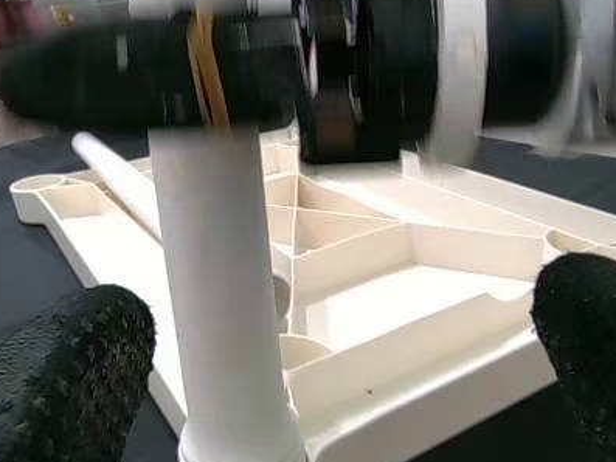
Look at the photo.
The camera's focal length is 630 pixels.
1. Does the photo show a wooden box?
No
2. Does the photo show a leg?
Yes
